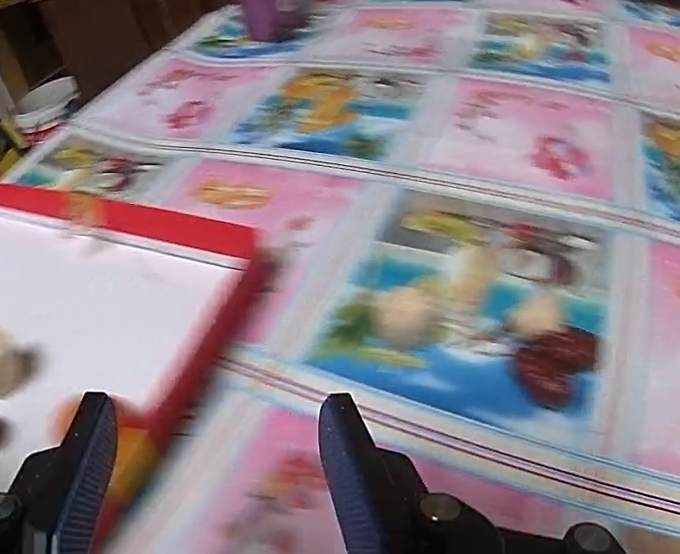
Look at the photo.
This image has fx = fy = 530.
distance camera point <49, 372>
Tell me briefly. 22.4 centimeters, roughly.
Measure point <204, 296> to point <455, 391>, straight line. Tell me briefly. Straight line: 12.8 centimeters.
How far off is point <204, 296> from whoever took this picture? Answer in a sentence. It's 25.5 centimeters away.
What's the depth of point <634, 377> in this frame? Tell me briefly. Approximately 19.8 centimeters.
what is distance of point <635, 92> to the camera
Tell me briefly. 35.3 centimeters.
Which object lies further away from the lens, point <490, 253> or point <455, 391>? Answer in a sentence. The more distant is point <490, 253>.
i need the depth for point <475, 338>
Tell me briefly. Estimated at 22.4 centimeters.
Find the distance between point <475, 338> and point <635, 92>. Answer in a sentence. I'd say 27.5 centimeters.
